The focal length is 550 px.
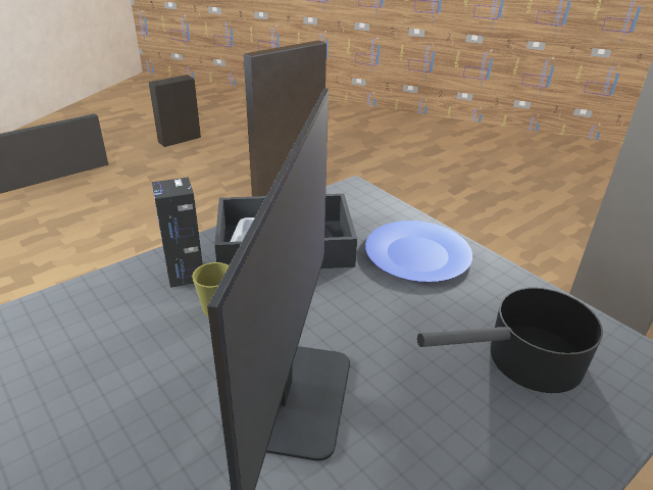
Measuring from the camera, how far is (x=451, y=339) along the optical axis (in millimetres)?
870

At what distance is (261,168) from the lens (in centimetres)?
273.2

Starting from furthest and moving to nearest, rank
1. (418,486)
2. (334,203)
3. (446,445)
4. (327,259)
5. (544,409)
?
(334,203) → (327,259) → (544,409) → (446,445) → (418,486)

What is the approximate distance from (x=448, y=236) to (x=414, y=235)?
79mm

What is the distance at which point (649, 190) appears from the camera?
1.912 meters

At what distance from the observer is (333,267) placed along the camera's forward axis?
1.203m

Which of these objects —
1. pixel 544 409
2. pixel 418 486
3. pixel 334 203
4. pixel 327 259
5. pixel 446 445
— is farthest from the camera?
pixel 334 203

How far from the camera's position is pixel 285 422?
853 mm

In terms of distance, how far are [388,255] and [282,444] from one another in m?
0.544

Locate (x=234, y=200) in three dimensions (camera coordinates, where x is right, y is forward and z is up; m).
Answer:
(-0.219, 1.296, 0.105)

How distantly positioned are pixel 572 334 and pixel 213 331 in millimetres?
786

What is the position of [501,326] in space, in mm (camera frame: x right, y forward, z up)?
(300, 939, -139)

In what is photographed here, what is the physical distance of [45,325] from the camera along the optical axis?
1.033 m

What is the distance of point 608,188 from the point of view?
2024 mm

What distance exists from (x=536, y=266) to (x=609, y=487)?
1846mm

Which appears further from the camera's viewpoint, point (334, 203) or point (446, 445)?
point (334, 203)

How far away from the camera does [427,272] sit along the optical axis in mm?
1192

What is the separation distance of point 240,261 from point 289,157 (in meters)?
0.218

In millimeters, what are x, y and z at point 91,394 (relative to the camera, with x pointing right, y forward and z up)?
(-387, 900, -246)

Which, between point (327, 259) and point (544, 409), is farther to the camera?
point (327, 259)

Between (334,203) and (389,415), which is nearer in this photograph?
(389,415)

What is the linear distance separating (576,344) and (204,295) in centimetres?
69.3

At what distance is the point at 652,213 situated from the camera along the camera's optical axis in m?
1.931
